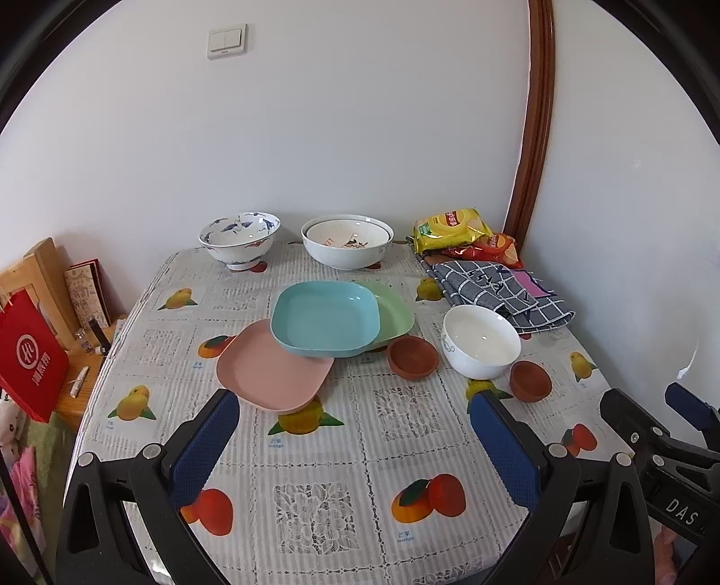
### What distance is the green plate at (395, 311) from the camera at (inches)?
approx. 18.1 inches

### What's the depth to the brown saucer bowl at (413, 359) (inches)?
approx. 14.9 inches

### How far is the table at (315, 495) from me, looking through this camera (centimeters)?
approx. 23.6 centimeters

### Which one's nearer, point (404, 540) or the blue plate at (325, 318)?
point (404, 540)

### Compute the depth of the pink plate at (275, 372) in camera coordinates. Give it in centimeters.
approx. 35.0 centimeters

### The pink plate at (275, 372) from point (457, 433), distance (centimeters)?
approx. 24.5 centimeters

